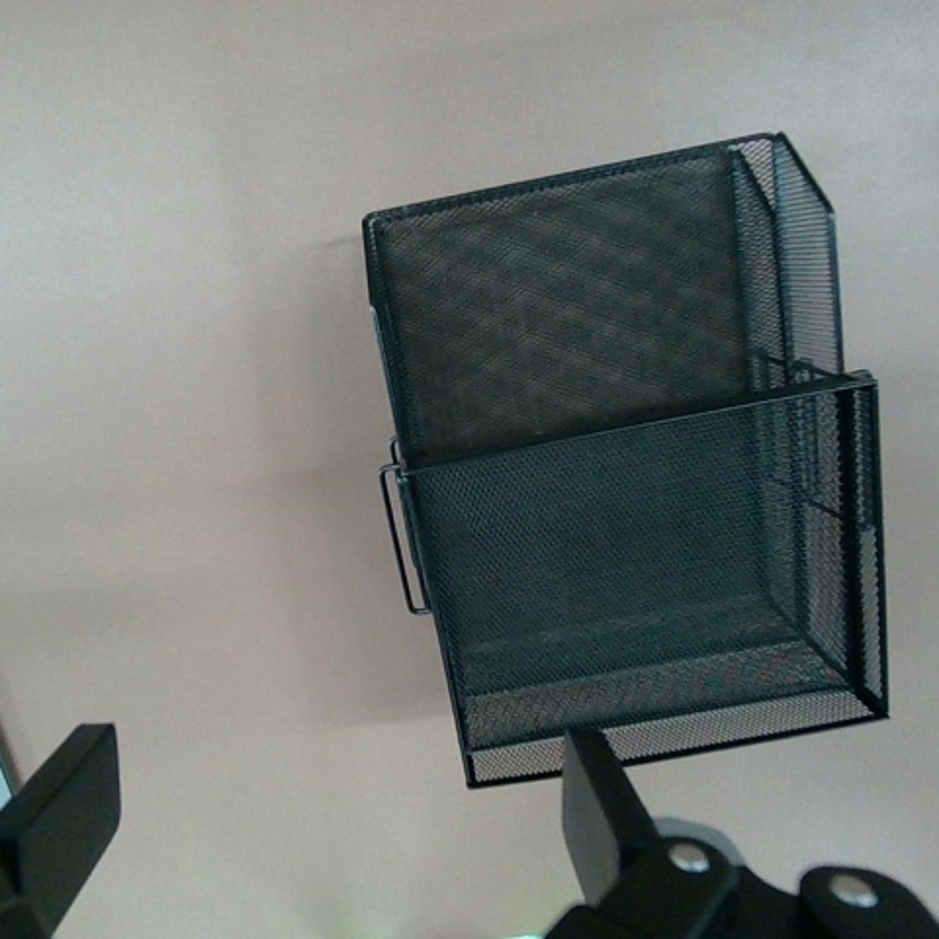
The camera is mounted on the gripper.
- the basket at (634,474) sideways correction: right 186 mm
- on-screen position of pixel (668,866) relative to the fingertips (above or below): below
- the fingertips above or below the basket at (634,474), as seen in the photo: below
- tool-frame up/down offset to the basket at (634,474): up 14 mm
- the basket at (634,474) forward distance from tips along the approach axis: 386 mm
